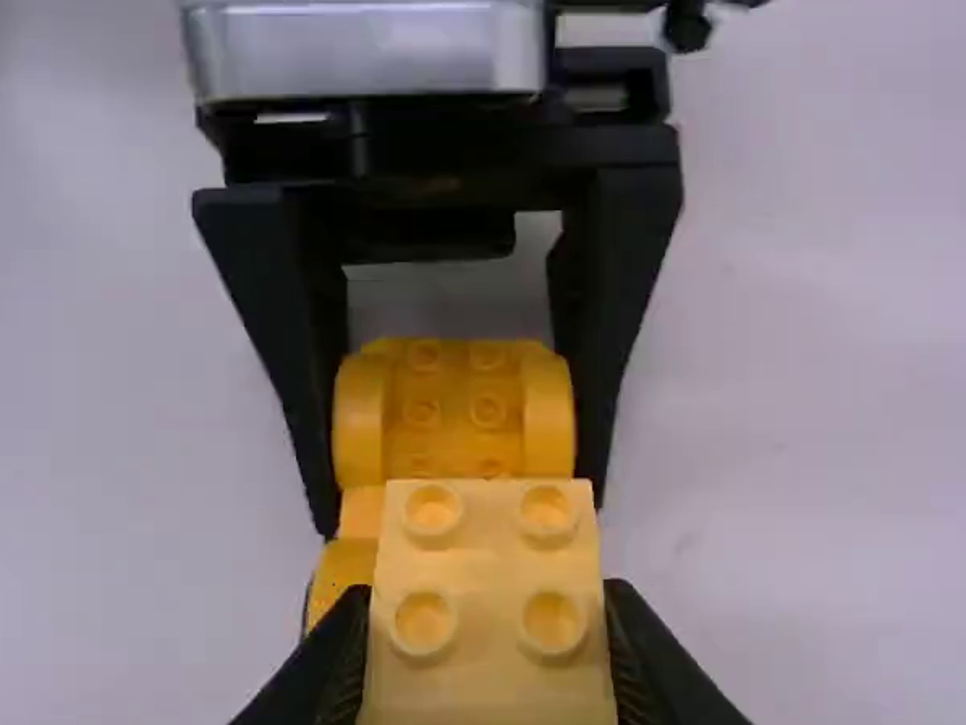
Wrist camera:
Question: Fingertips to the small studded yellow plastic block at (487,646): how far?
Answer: 1.4 cm

